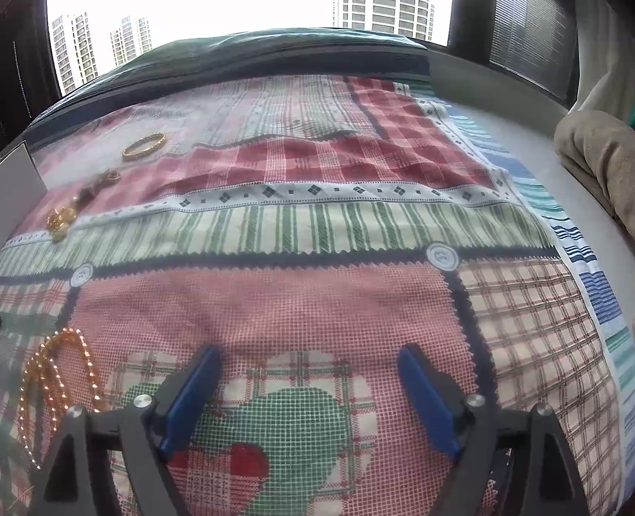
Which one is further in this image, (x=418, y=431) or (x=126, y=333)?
(x=126, y=333)

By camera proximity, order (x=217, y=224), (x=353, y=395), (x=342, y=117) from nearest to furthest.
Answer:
(x=353, y=395), (x=217, y=224), (x=342, y=117)

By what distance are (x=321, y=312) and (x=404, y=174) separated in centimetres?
15.0

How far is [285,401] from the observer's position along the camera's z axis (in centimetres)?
9.3

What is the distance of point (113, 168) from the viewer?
24.3cm

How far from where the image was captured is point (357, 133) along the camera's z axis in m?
0.25

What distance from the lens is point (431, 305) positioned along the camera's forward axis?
128 mm

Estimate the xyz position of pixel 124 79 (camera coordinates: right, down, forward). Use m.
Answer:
(-0.435, -0.423, 0.388)

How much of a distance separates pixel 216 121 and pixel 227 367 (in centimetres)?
31.2

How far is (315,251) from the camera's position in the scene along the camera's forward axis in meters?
0.15

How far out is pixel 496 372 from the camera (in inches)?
3.95

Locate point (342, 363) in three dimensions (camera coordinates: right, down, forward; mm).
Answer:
(11, 44, 106)

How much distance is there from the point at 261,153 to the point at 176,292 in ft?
0.50

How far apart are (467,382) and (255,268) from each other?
0.397ft

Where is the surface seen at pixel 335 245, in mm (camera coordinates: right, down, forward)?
(11, -7, 154)

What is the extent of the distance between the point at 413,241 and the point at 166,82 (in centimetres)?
59.5

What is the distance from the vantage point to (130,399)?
0.283 feet

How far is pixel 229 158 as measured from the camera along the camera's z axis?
222mm

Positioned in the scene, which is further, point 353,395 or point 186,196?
point 186,196

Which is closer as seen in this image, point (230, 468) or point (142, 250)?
point (230, 468)

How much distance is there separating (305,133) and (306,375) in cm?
23.8

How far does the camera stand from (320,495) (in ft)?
0.22

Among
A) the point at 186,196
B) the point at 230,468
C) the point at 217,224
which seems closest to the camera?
the point at 230,468
